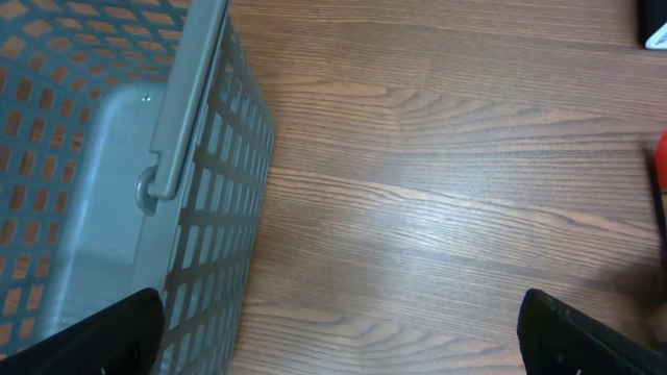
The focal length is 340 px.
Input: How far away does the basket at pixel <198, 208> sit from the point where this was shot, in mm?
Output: 204 millimetres
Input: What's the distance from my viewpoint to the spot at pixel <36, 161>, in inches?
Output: 14.3 inches
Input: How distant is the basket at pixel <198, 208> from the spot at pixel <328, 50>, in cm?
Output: 31.3 centimetres
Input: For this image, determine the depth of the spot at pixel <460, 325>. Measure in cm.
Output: 38.4 centimetres
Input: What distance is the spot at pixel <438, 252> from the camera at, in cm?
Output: 39.6 centimetres
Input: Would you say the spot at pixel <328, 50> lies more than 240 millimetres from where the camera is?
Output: Yep
